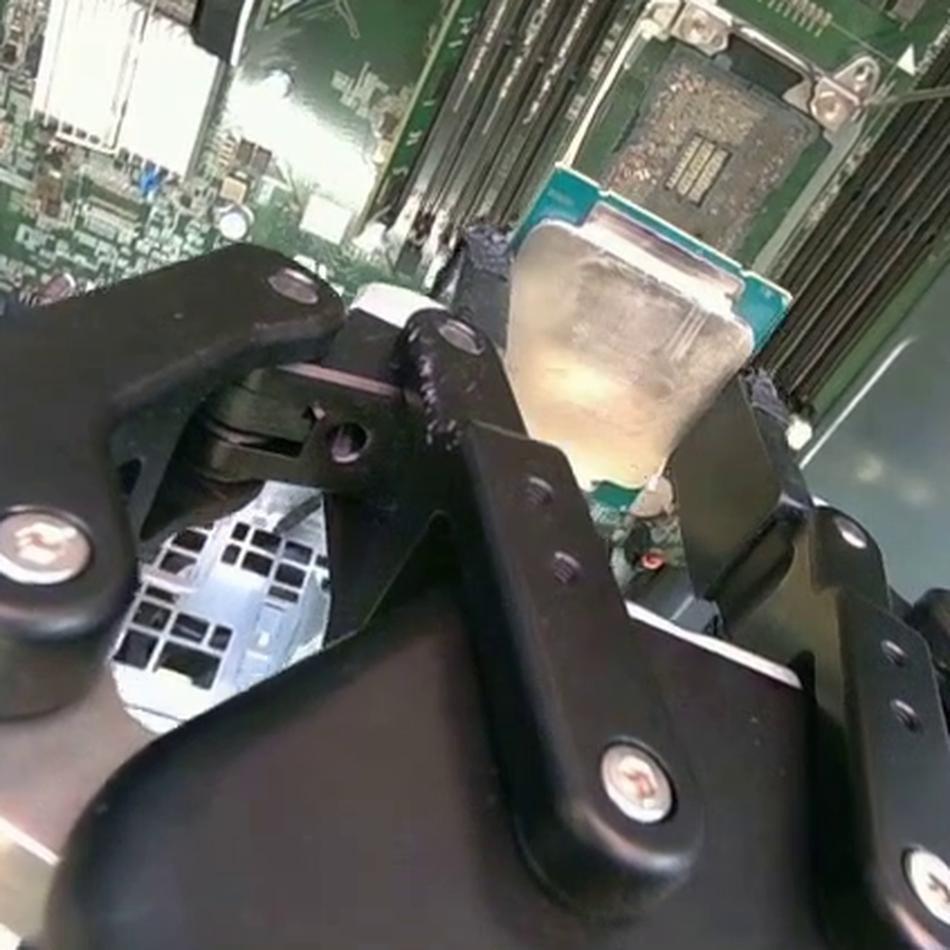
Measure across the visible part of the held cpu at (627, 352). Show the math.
True size ≈ 3.9 cm
Edge pixels: (510, 283), (707, 400)
Size in pixels = √((707 - 510)² + (400 - 283)²) = 229 px
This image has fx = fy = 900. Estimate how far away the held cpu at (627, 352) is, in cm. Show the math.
Distance = focal length × true size / size in pixels = 900 × 3.9 / 229 = 15.3 cm
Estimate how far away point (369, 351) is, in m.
0.11
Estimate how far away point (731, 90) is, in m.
0.26
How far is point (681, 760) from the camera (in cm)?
6.7
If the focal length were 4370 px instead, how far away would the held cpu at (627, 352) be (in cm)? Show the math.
Distance = focal length × true size / size in pixels = 4370 × 3.9 / 229 = 74.4 cm
